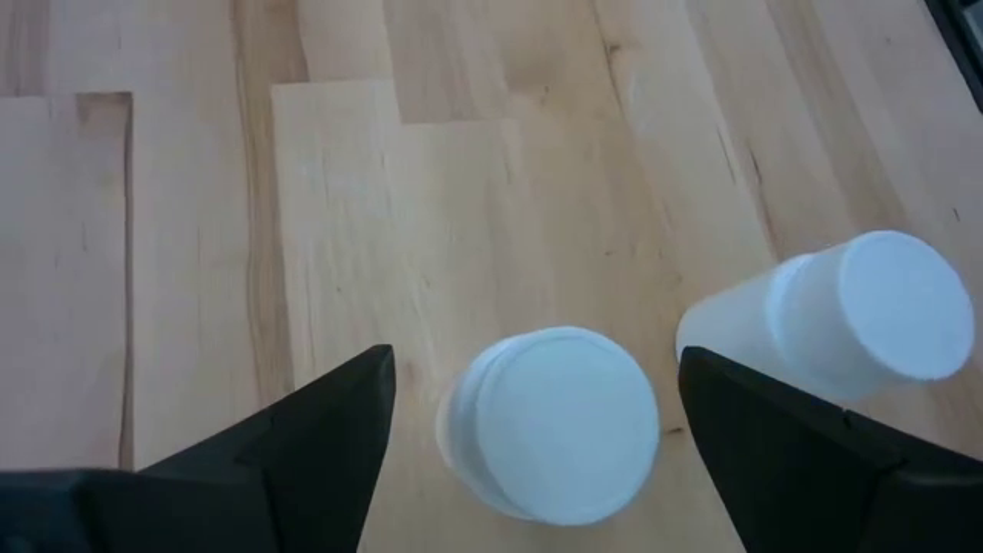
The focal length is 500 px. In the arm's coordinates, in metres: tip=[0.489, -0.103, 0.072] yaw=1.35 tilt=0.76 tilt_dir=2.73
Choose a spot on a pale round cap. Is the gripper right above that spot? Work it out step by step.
Pale round cap: pixel (569, 413)
Where the gripper would land: (541, 368)
Offset right in the picture ≈ 0.001 m
Offset up in the picture ≈ -0.012 m
Picture right, in the arm's axes = (cos(yaw), sin(yaw)) = (cos(1.35), sin(1.35)) = (0.219, 0.976)
Picture up, in the arm's axes = (-sin(yaw), cos(yaw)) = (-0.976, 0.219)
Move = offset right × picture right + offset up × picture up = 0.001 × (0.219, 0.976) + (-0.012) × (-0.976, 0.219) = (0.012, -0.002) m
Target = tip + move = (0.489, -0.103) + (0.012, -0.002) = (0.501, -0.105) m
Length of the move = √(0.012² + (-0.002)²) = 0.012 m
Lined up (within 0.02 m)? 0.012 < 0.02, so yes
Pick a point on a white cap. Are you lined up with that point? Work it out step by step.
White cap: pixel (876, 327)
Where the gripper would land: (541, 368)
Offset right in the picture ≈ 0.072 m
Offset up in the picture ≈ 0.007 m
Picture right, in the arm's axes = (cos(yaw), sin(yaw)) = (cos(1.35), sin(1.35)) = (0.219, 0.976)
Picture up, in the arm's axes = (-sin(yaw), cos(yaw)) = (-0.976, 0.219)
Move = offset right × picture right + offset up × picture up = 0.072 × (0.219, 0.976) + 0.007 × (-0.976, 0.219) = (0.009, 0.072) m
Target = tip + move = (0.489, -0.103) + (0.009, 0.072) = (0.498, -0.031) m
Length of the move = √(0.009² + 0.072²) = 0.073 m
Lined up (within 0.02 m)? 0.073 ≥ 0.02, so no
